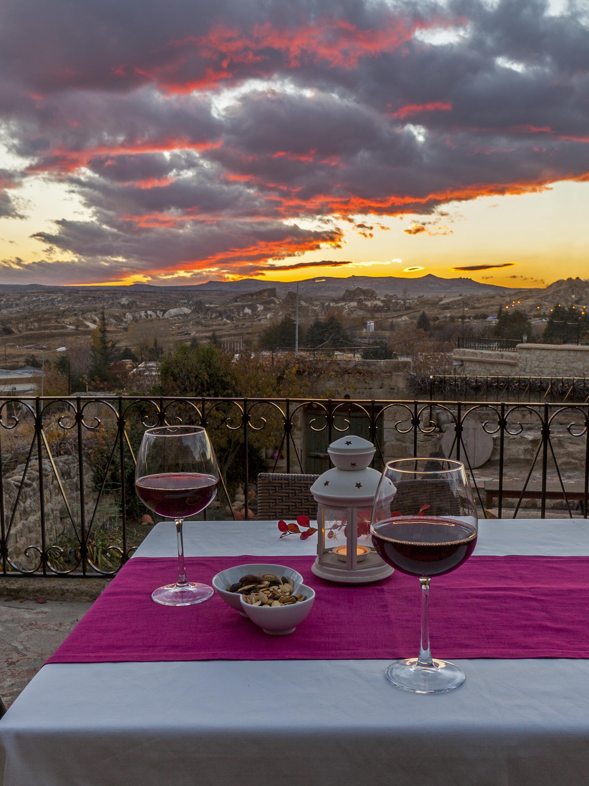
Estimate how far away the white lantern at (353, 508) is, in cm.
100.0
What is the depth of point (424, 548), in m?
0.71
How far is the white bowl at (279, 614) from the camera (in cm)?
81.3
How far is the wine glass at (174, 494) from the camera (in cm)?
97.3
